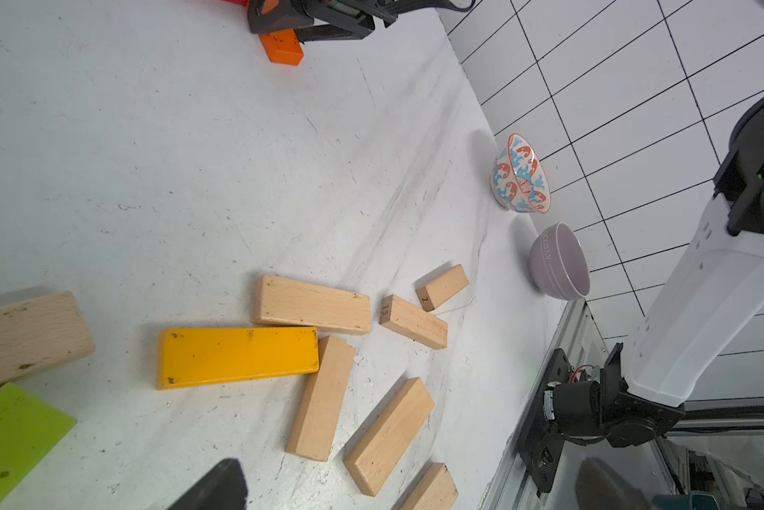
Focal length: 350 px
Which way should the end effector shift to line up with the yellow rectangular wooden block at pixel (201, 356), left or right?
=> Left
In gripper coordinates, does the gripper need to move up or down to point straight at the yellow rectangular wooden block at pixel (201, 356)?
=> Down
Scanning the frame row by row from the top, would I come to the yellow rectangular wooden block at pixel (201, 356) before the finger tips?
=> Yes
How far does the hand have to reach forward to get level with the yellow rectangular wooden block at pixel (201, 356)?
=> Roughly 3.6 inches
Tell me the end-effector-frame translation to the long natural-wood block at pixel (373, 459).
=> Left by 0.8 inches; down by 5.3 inches; forward by 4.2 inches
